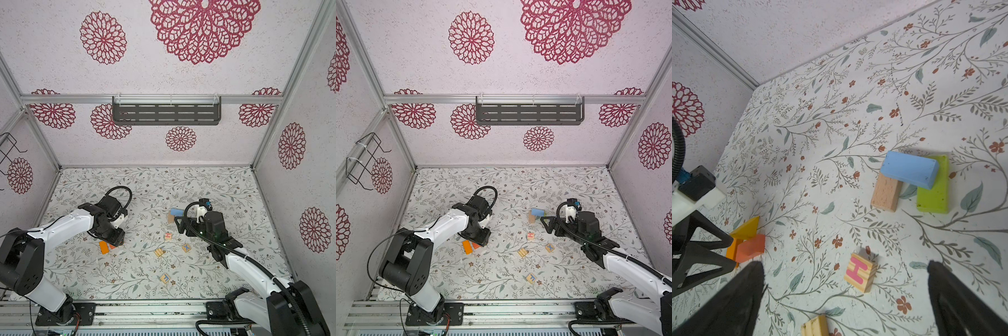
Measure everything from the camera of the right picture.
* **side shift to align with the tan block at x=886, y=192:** 2in right
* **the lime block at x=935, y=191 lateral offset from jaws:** 4in right
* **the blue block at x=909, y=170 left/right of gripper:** right
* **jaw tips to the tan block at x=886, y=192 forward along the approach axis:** 5in
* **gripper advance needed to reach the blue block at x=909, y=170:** 5in
